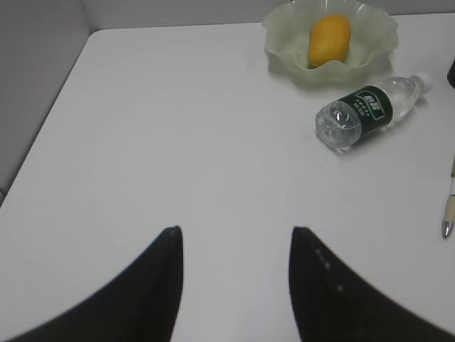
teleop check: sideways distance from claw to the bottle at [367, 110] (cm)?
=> right: 16.2
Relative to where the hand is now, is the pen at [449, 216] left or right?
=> right
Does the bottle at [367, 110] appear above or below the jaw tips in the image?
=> above
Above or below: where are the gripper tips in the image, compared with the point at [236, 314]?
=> above
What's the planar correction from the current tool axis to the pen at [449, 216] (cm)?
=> right: 22.7 / down: 11.3
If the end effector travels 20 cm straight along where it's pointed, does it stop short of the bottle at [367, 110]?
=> yes
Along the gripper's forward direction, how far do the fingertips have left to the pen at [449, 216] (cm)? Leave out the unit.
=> 22.4
